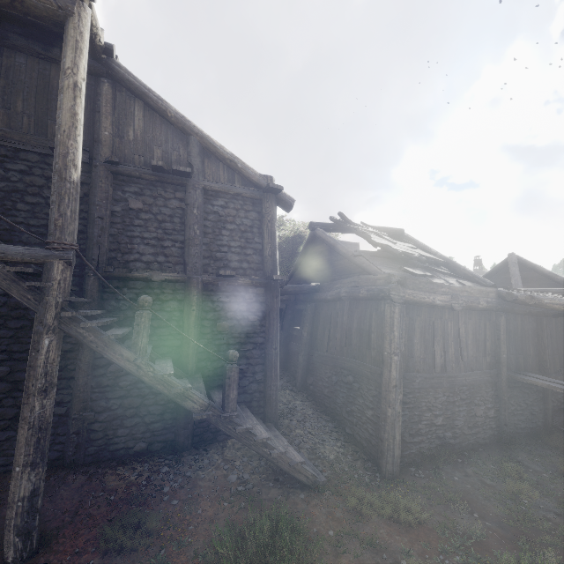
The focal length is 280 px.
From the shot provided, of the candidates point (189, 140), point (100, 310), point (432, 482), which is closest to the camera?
point (100, 310)

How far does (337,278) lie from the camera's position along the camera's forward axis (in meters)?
11.4

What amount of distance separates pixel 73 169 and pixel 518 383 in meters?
14.6

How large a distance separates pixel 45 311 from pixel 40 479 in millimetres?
2860

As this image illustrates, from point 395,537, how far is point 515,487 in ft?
13.5

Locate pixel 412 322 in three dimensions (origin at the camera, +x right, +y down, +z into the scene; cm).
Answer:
(400, 123, 862)

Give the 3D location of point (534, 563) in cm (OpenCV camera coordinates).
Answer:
(419, 468, 468)

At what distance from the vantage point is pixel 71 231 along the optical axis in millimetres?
5316

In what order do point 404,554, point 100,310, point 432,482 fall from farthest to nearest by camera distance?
point 432,482 > point 100,310 > point 404,554

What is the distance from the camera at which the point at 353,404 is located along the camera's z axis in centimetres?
909

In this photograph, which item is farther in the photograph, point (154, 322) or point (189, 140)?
point (189, 140)

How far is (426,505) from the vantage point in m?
6.51

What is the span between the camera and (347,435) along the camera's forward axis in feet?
29.8

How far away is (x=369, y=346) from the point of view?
882 cm

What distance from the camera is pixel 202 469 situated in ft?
23.2

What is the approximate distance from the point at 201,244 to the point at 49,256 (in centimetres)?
374

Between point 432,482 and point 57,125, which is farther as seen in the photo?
point 432,482

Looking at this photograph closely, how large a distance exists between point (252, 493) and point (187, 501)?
143cm

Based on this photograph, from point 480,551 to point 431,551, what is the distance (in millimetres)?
969

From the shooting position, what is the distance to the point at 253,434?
6.38 m

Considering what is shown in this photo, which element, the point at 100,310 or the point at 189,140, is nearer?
the point at 100,310

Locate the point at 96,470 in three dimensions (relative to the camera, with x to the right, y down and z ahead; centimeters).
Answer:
(-439, 445, 667)

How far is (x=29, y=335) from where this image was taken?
6602 millimetres
